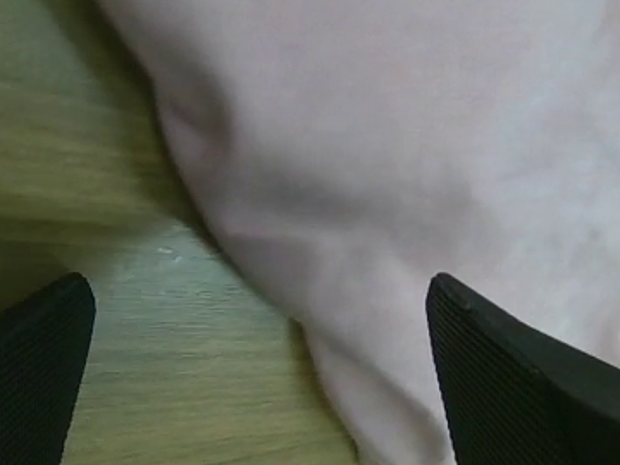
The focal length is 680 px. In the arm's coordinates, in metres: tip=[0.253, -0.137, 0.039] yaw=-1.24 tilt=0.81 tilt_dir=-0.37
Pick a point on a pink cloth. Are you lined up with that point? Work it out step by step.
Pink cloth: at (422, 16)
Spot straight below the gripper: (198, 256)
Error right in the image ≈ 0.044 m
Error up in the image ≈ 0.058 m
Image right, in the arm's axes = (cos(yaw), sin(yaw)) = (cos(-1.24), sin(-1.24)) = (0.325, -0.946)
Image up, in the arm's axes = (-sin(yaw), cos(yaw)) = (0.946, 0.325)
Move = error right * image right + error up * image up = 0.044 * (0.325, -0.946) + 0.058 * (0.946, 0.325) = (0.069, -0.023) m
Goal = tip + move = (0.253, -0.137) + (0.069, -0.023) = (0.322, -0.160) m
Distance to move = sqrt(0.069^2 + (-0.023)^2) = 0.073 m
Lined up (within 0.02 m)? 0.073 >= 0.02, so no
